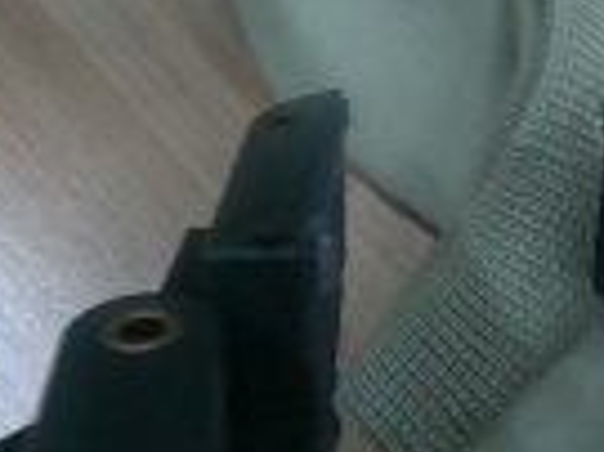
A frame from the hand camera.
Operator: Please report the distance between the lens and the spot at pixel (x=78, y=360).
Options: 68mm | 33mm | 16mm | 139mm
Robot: 68mm
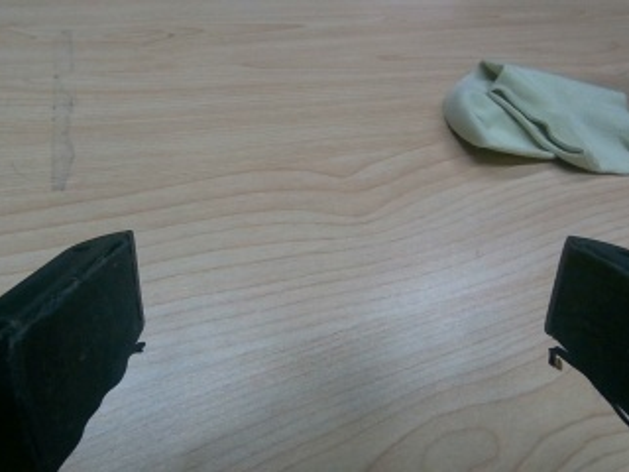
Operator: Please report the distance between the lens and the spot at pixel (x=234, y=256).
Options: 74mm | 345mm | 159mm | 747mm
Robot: 159mm
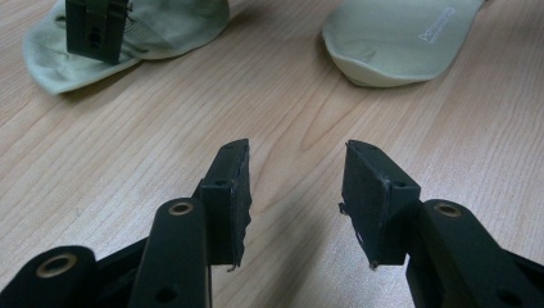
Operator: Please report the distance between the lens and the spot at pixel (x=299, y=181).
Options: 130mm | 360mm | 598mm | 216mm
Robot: 130mm
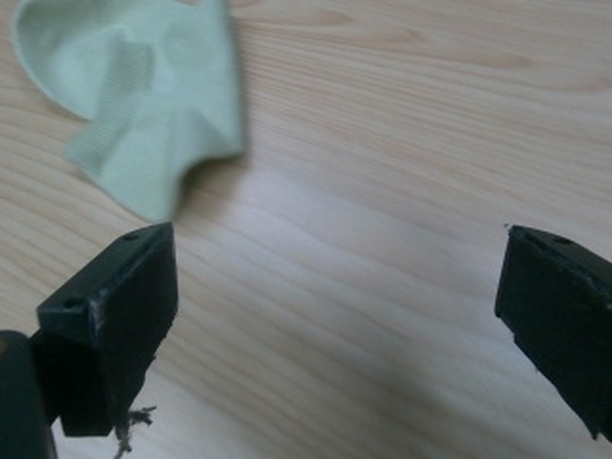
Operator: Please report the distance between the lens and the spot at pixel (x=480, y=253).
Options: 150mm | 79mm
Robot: 150mm
